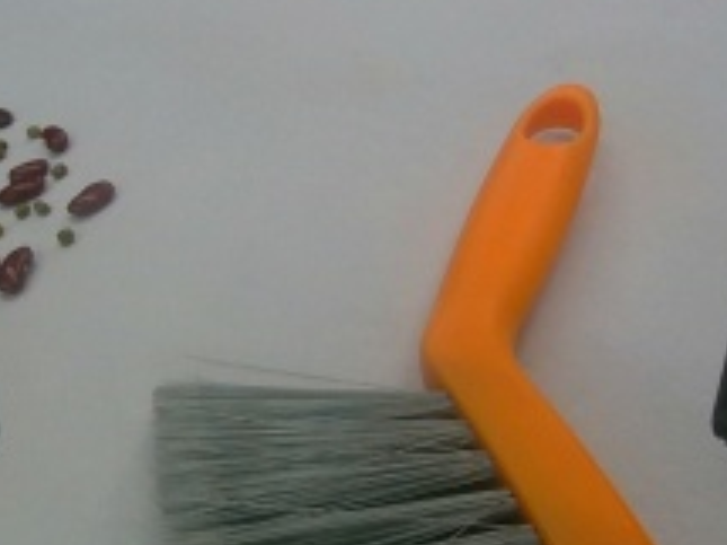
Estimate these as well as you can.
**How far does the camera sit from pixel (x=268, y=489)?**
5.6 in

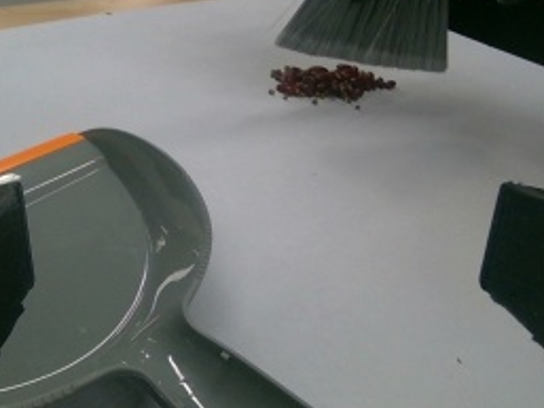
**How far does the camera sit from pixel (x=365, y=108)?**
15.5 in

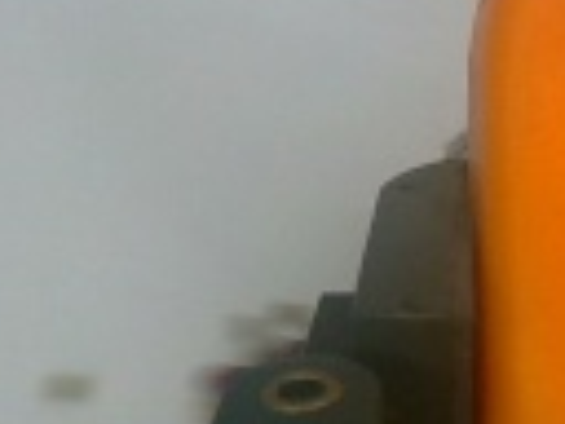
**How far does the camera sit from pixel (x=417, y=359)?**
3.0 in

